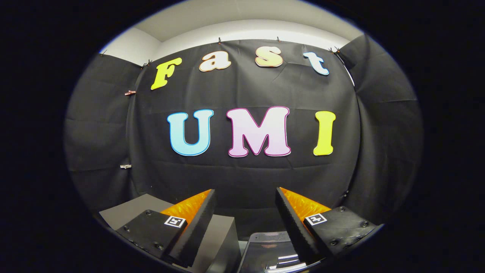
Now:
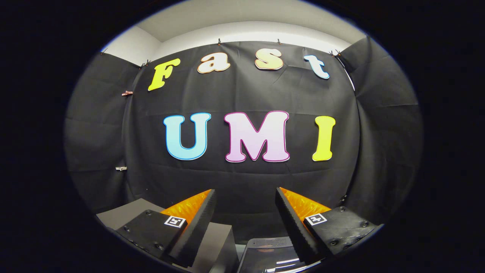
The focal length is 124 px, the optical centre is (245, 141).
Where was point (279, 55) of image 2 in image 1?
[278, 52]
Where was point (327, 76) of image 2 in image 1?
[327, 72]
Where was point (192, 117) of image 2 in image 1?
[195, 114]
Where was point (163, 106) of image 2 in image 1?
[167, 104]
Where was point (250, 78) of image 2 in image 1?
[251, 75]
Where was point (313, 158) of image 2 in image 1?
[314, 153]
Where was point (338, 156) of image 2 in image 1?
[339, 151]
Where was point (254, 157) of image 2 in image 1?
[256, 152]
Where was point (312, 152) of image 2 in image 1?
[313, 147]
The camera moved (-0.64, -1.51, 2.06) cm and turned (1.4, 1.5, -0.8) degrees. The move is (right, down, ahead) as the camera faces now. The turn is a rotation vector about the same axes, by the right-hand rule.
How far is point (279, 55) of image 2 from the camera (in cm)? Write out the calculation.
In image 1: (278, 52)
Lens distortion: too large to triangulate
Estimated depth ≈ 68.4 cm
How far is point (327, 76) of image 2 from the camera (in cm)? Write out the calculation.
In image 1: (327, 72)
Lens distortion: too large to triangulate
Estimated depth ≈ 66.7 cm
